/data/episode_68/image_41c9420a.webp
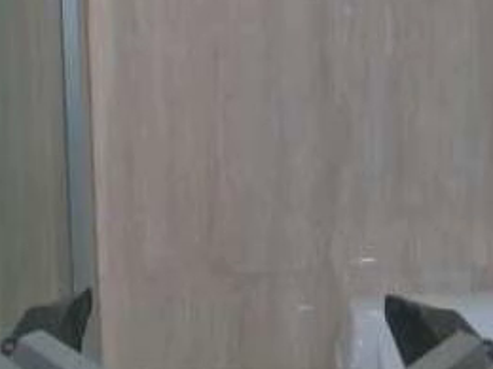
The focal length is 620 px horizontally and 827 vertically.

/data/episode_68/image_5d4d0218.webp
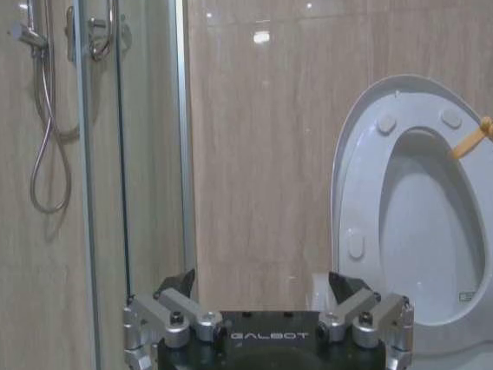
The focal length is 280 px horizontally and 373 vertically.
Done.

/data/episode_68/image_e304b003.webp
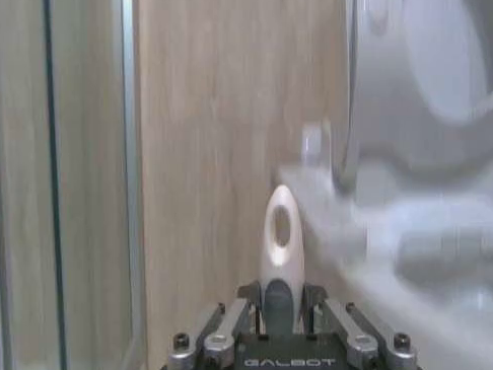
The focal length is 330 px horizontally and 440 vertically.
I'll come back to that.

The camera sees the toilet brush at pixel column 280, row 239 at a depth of 7.5 inches.
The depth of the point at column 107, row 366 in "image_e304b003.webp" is 29.5 inches.
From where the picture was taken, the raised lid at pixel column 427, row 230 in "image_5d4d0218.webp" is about 24.7 inches away.
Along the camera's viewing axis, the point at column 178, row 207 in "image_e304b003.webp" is 33.9 inches out.
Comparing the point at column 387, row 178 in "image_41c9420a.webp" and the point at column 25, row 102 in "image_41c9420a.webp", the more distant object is the point at column 387, row 178 in "image_41c9420a.webp".
